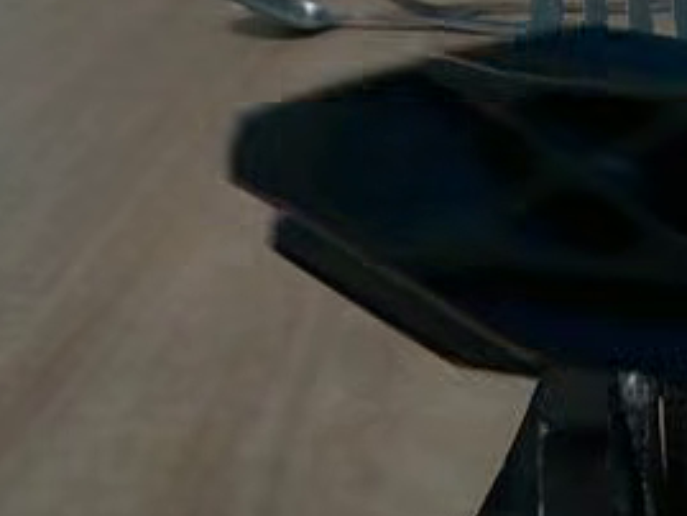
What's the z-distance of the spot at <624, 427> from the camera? about 7.8cm
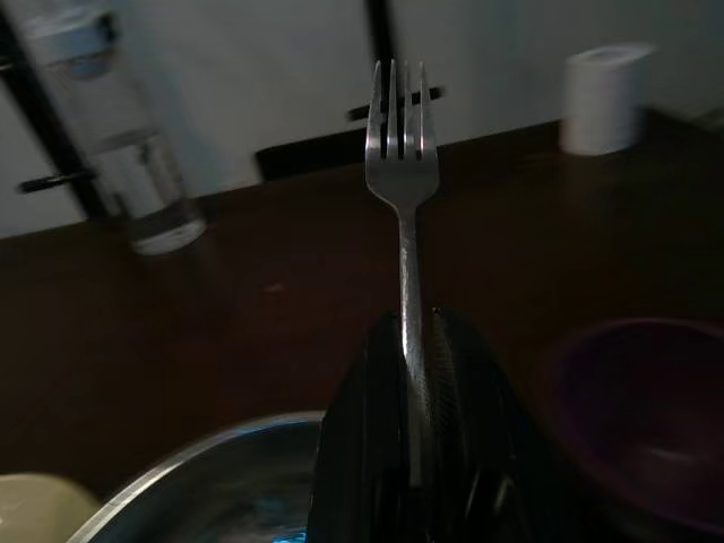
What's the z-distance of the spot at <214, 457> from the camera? about 18.5cm
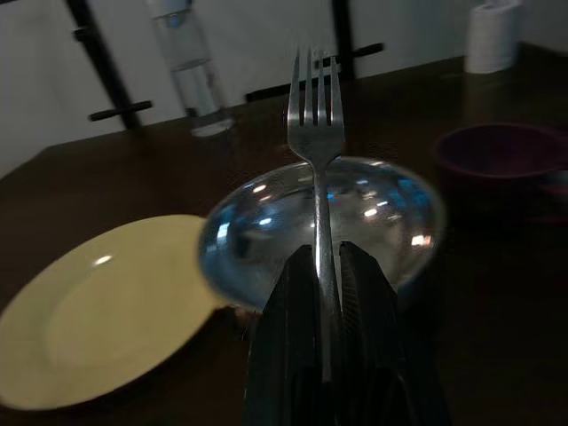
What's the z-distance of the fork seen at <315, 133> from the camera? about 14.6cm
